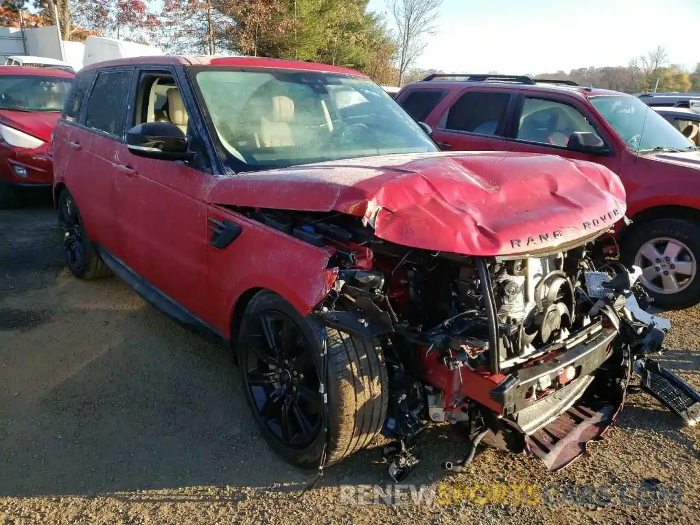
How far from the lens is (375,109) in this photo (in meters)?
3.90

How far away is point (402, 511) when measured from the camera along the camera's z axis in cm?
244

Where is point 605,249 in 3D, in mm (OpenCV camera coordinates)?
(1603, -84, 3289)

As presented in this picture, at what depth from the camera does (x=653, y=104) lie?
39.8 ft

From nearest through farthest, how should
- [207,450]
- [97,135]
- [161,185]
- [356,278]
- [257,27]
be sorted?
[356,278], [207,450], [161,185], [97,135], [257,27]

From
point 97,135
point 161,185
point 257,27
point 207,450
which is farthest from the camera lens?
point 257,27

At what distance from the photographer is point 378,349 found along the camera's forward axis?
2.45m

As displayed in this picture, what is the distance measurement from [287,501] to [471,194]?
1.68 metres

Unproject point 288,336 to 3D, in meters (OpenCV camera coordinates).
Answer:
(-0.31, 0.37, 2.62)

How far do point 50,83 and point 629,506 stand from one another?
31.8 ft

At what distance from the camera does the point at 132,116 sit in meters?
3.98

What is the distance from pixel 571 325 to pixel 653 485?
87cm

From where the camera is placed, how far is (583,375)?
8.54ft

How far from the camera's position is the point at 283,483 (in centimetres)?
262

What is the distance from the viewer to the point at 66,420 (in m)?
3.06

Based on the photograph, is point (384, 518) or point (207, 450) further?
point (207, 450)

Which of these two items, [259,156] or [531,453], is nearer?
[531,453]

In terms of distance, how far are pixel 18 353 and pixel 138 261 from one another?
3.48 ft

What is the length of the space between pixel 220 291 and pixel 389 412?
116cm

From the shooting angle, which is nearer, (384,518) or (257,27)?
(384,518)

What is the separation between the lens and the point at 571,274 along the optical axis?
2.87 m

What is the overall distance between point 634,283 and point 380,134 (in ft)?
6.15

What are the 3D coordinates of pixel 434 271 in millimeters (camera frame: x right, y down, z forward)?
(410, 44, 2545)
